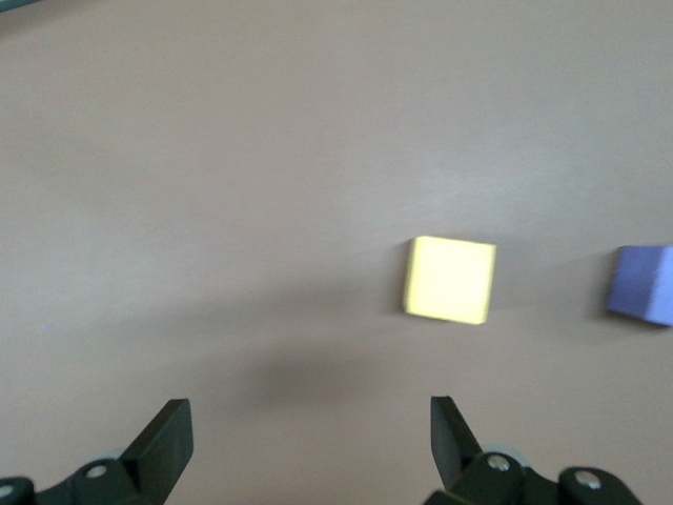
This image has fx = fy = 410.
Query: Say whether the arm needs to shift left or right to align with the yellow cube @ (449, 276).
Result: right
Query: In the gripper's frame of reference, is the blue cube @ (641, 294) up or down from the jaws' axis, and how much, in centimeters?
Result: 1.1 up
Query: Which way is the blue cube @ (641, 294) from the gripper, left or right?
Result: right
Query: In the direction the gripper is pointing, how far off is the blue cube @ (641, 294), in centimeters?
Result: 15.0
